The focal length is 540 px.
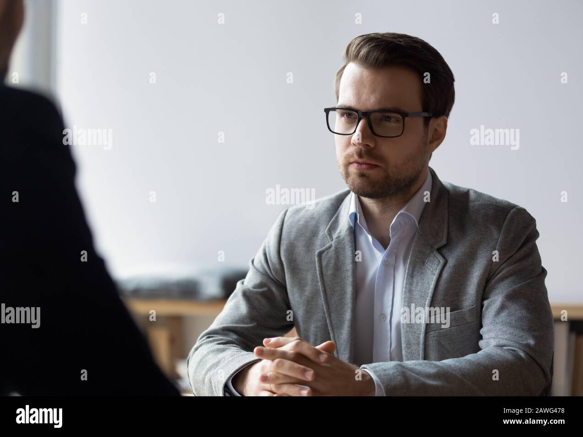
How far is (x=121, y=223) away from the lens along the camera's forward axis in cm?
201

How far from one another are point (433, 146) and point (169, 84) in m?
1.08

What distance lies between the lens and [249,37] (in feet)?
5.93

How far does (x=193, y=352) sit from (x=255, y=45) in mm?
1102

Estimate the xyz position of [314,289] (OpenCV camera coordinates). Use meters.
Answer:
(0.05, 0.16, 1.20)

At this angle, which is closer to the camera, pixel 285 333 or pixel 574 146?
pixel 285 333

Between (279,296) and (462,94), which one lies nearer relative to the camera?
(279,296)

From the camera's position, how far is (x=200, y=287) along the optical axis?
1.89 m

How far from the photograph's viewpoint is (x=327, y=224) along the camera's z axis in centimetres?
126

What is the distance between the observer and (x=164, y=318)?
2054 mm

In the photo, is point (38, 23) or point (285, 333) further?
point (38, 23)

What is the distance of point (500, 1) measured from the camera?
57.7 inches

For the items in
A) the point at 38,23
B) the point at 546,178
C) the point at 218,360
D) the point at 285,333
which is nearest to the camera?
the point at 218,360

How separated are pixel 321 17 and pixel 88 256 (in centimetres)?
114

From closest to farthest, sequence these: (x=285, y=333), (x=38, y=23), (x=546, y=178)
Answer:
(x=285, y=333), (x=546, y=178), (x=38, y=23)

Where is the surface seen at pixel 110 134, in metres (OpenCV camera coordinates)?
(-0.71, -0.33, 2.10)

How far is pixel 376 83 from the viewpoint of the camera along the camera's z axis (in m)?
1.15

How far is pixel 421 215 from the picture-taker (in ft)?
3.89

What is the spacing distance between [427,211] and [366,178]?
15 cm

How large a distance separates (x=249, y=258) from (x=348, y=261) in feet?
2.40

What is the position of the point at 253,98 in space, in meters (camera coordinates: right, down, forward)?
(-0.13, -0.41, 1.82)

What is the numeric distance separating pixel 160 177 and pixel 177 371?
74 centimetres

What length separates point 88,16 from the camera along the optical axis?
2.04 m
